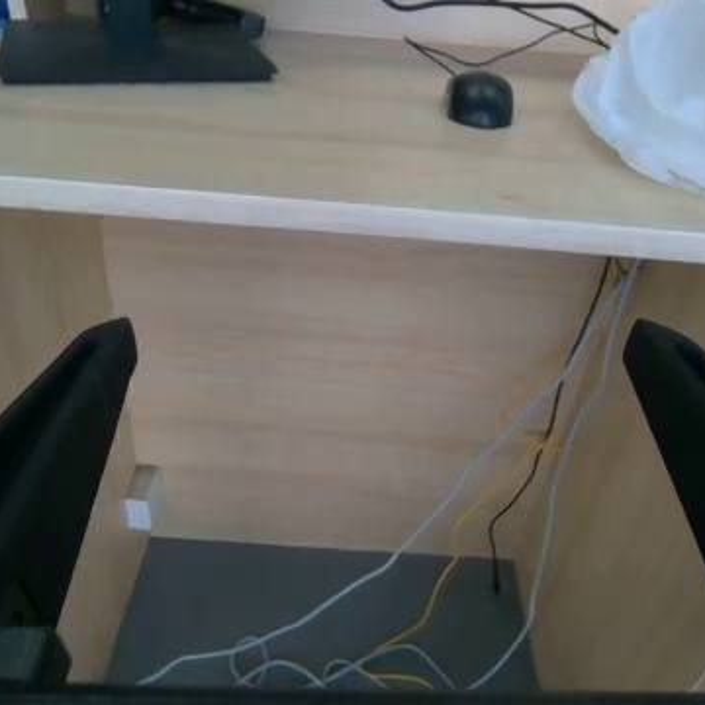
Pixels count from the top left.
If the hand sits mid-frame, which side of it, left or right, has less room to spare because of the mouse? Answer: right
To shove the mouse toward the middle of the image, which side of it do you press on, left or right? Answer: right
